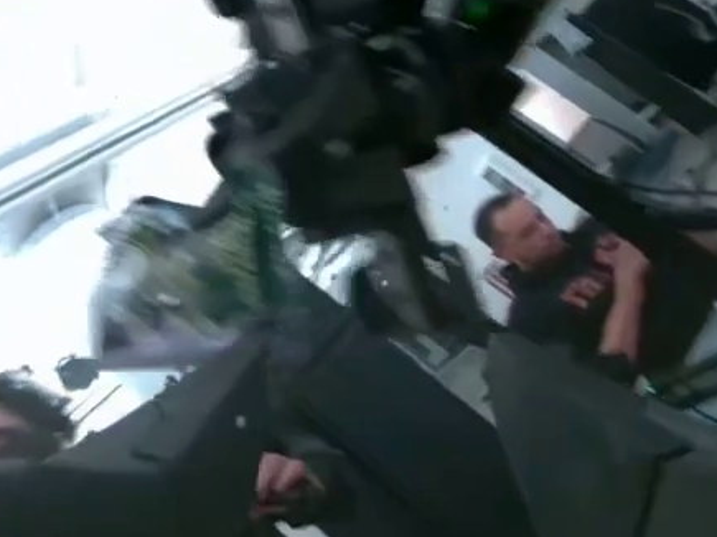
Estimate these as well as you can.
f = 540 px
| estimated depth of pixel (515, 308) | 1.6m |
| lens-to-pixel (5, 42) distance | 2.3m |
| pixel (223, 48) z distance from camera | 3.4m |
